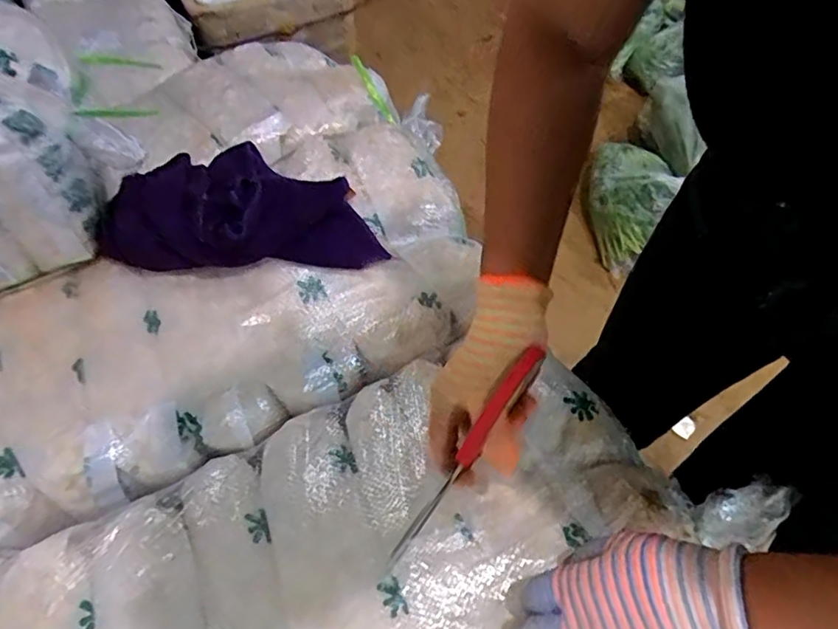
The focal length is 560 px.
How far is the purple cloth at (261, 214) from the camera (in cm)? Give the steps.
Edges: (98, 253), (387, 251)
Physical span ≈ 28.3 cm
Span in pixels = √((387 - 98)² + (253 - 251)²) = 289 px
Distance from the camera = focal length · physical span / span in pixels = 560 · 28.3 / 289 = 54.8 cm
